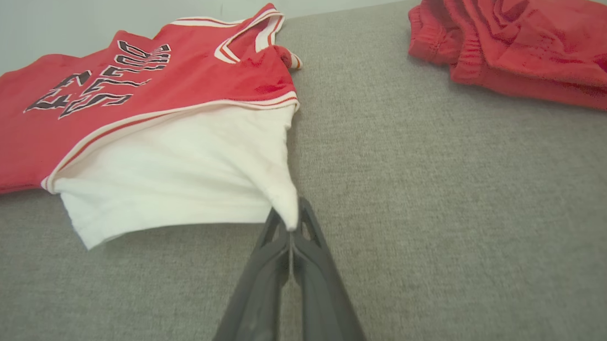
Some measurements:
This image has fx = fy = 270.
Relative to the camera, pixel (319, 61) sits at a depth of 247 mm.
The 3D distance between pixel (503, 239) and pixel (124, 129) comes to 218 mm.
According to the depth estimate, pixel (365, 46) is 258 mm from the camera.
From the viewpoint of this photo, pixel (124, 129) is 174 mm away.
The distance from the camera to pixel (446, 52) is 199 mm.
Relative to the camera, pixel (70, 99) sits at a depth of 245 mm.
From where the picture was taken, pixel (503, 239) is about 116 mm away.
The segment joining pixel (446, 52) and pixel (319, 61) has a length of 100 mm.
